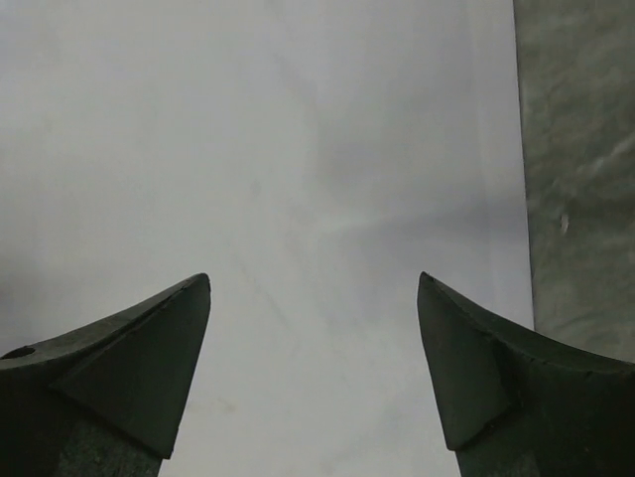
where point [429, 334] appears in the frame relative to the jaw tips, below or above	below
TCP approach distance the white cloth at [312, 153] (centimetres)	10
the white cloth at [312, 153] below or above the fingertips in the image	above
